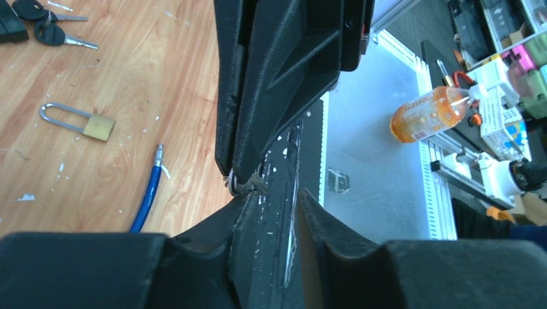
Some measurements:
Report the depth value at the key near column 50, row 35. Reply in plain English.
Looks like 0.334 m.
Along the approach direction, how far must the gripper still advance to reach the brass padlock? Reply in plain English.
The brass padlock: 0.150 m.
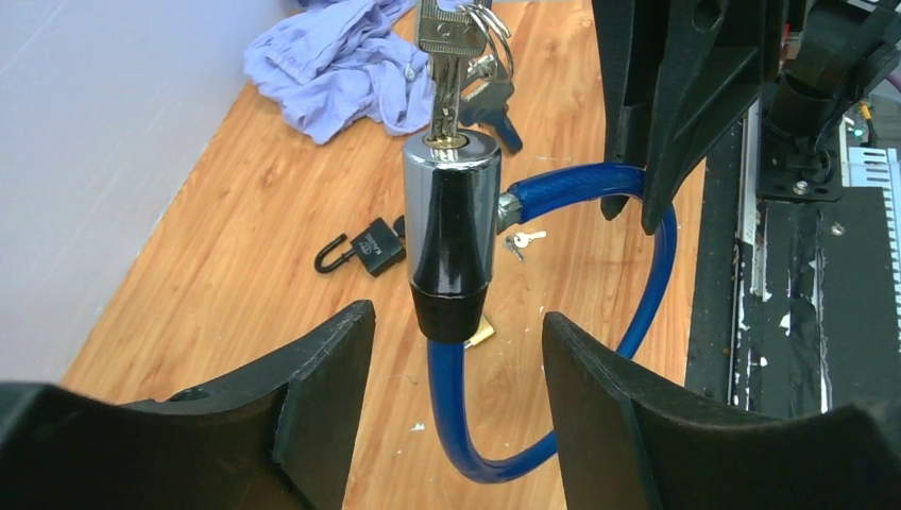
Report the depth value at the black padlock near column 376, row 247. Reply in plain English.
Looks like 0.517 m.
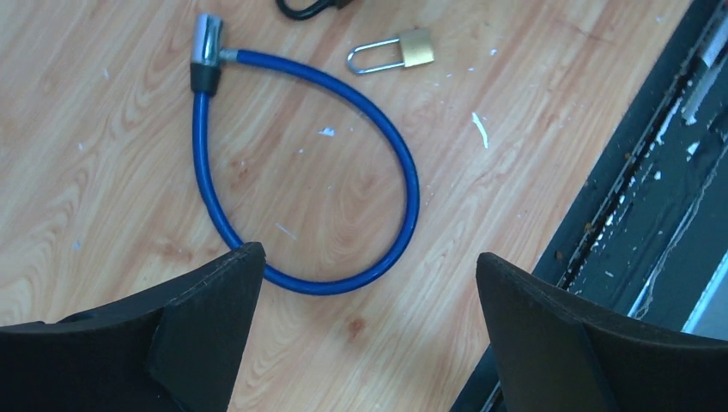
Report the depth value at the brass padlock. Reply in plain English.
Looks like 0.316 m.
